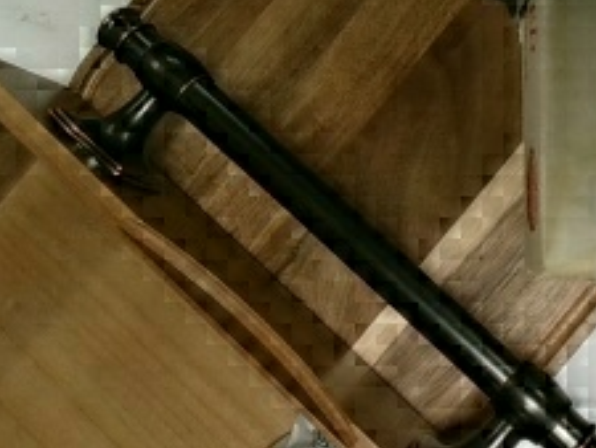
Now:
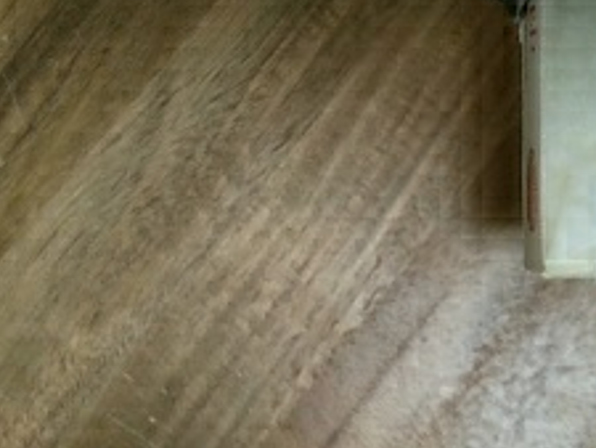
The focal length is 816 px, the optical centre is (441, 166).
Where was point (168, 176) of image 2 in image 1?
out of view
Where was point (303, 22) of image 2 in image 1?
out of view
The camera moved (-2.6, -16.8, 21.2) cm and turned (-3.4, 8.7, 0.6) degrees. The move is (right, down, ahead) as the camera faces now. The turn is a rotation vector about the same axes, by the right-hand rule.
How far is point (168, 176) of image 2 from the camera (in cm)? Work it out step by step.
Match in image 1: out of view, so can't triangulate
Estimated depth ≈ 23.0 cm
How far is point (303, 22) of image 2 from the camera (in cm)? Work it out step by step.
Match in image 1: out of view, so can't triangulate
Estimated depth ≈ 23.4 cm
